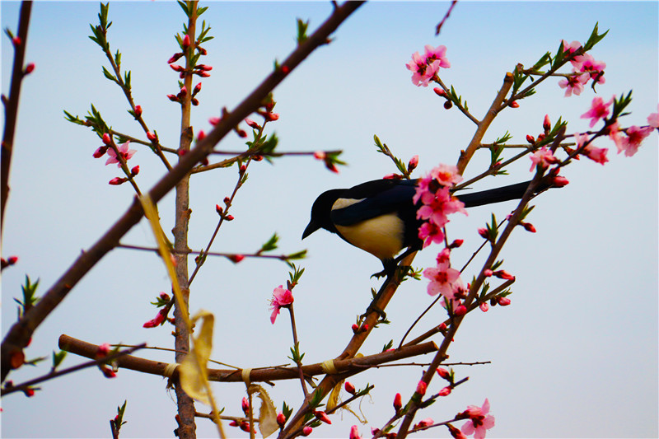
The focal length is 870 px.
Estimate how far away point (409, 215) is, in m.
1.487
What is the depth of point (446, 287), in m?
1.023
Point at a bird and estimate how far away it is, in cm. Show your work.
Pixel: (389, 216)
Edge pixels: (305, 228), (549, 186)
Apparent size = sqrt((549 - 305)^2 + (228 - 186)^2) = 248 px
Real size: about 44.0 cm
Depth = focal length * real size / apparent size = 870 * 44.0 / 248 = 154.4 cm
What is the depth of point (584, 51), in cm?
126.5
